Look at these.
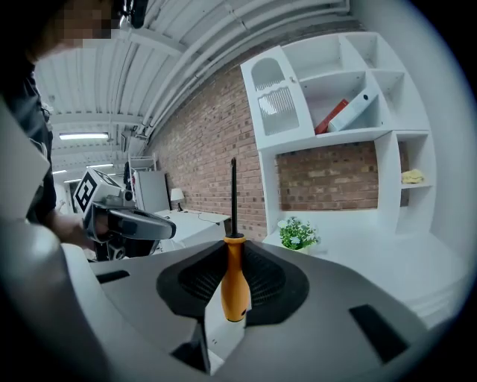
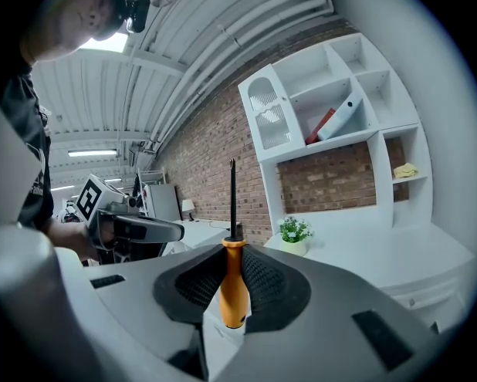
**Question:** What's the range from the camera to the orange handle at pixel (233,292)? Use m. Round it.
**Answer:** 0.1 m.

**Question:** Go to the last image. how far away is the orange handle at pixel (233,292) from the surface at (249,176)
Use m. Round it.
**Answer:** 1.1 m.

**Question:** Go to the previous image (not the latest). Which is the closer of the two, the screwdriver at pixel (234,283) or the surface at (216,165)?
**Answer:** The screwdriver at pixel (234,283).

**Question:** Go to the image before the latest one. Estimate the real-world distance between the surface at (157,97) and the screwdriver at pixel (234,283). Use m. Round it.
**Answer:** 2.2 m.

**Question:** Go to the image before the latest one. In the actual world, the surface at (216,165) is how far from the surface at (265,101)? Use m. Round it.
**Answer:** 0.9 m.

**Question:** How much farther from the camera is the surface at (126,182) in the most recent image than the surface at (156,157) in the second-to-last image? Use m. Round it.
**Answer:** 1.4 m.

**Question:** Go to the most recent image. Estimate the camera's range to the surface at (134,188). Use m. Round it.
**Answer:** 2.6 m.

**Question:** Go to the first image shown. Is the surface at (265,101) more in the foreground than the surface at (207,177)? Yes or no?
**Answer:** Yes.

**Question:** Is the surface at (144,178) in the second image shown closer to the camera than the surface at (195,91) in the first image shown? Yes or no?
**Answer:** No.

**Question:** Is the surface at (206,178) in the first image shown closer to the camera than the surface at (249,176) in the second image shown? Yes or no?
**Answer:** No.

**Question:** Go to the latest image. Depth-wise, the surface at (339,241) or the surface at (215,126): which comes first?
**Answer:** The surface at (339,241).

